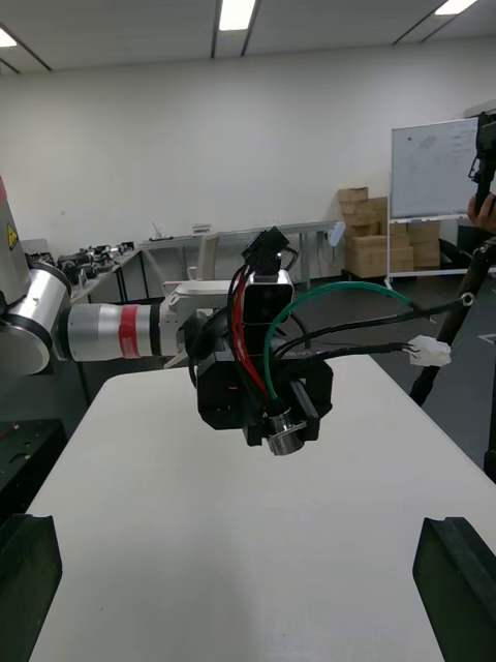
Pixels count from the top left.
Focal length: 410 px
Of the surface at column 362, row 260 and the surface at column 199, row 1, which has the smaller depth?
surface at column 199, row 1

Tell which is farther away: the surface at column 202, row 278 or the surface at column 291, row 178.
surface at column 291, row 178

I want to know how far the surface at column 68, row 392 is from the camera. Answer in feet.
9.6

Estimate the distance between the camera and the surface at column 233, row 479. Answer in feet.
2.2

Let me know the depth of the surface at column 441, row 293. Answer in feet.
13.9

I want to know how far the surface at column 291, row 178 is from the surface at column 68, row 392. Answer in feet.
11.2

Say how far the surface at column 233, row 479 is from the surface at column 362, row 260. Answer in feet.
14.4

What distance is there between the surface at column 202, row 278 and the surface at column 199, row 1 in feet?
7.9

